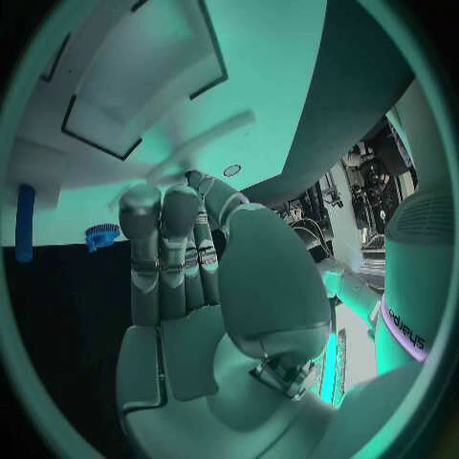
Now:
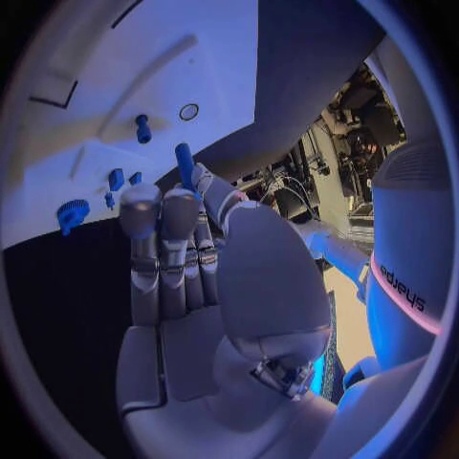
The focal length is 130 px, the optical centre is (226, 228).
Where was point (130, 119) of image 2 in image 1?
[181, 172]
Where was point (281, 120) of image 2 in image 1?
[305, 169]
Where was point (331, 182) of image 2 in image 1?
[344, 214]
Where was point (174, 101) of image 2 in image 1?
[223, 161]
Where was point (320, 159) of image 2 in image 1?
[335, 192]
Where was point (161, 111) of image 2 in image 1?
[210, 167]
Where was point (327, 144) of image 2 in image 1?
[341, 177]
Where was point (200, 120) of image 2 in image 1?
[239, 175]
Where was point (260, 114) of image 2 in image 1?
[288, 165]
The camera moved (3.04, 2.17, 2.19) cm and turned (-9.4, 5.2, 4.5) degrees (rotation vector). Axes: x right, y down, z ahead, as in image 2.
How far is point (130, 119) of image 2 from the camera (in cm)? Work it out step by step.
In image 1: (181, 172)
Lens distortion: too large to triangulate
Depth by eye ≈ 8.3 cm
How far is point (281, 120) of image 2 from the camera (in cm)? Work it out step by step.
In image 1: (305, 169)
Lens distortion: too large to triangulate
Depth by eye ≈ 22.9 cm
